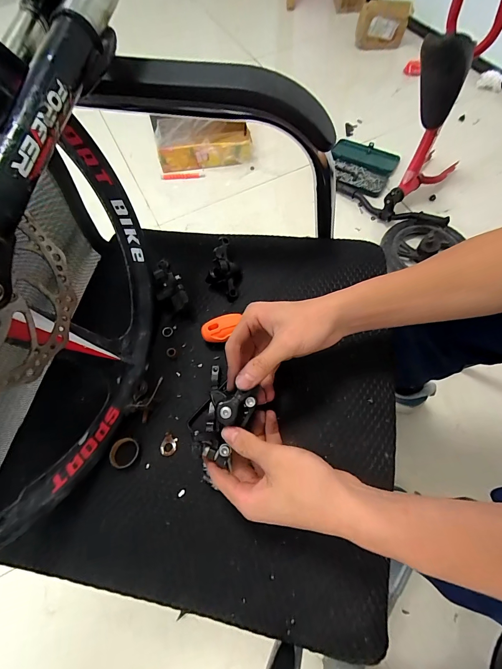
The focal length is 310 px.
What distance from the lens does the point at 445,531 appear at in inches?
8.27

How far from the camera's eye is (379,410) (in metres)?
0.357

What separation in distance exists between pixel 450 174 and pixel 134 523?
1.356 meters

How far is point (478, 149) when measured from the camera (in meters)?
1.156

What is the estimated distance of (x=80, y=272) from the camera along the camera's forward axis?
0.500 metres

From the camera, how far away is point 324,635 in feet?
0.899

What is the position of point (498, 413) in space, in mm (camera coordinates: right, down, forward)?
(621, 199, 784)

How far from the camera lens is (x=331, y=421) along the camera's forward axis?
13.87 inches

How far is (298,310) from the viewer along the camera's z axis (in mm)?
300

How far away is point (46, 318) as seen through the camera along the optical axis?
0.996 feet

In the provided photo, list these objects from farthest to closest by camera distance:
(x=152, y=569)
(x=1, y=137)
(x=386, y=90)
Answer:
(x=386, y=90)
(x=152, y=569)
(x=1, y=137)

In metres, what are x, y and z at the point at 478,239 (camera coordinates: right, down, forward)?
(0.231, -0.097, 0.318)

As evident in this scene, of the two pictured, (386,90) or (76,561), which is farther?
(386,90)

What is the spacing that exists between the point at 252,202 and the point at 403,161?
0.568 metres

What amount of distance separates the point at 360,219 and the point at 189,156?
66.9 centimetres

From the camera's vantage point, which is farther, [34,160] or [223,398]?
[223,398]

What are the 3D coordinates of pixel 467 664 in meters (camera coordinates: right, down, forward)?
(0.400, 0.607, 0.573)

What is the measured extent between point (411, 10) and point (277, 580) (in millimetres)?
2062

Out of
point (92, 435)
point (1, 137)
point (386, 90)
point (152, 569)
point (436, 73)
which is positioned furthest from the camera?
point (386, 90)

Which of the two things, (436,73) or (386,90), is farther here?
(386,90)

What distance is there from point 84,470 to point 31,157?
0.288 metres

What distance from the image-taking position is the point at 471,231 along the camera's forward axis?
1024mm

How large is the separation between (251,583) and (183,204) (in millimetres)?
1200
